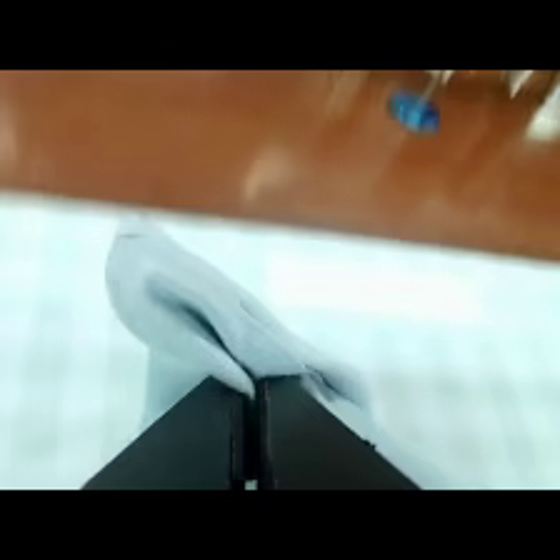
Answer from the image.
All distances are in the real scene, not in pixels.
Distance of pixel (106, 231) relative to pixel (126, 431)?
about 9.9 inches
Give the depth of pixel (106, 231) relative to the camera.
about 28.1 inches
Tell me if pixel (126, 431) is beyond 54 inches from the camera.
no
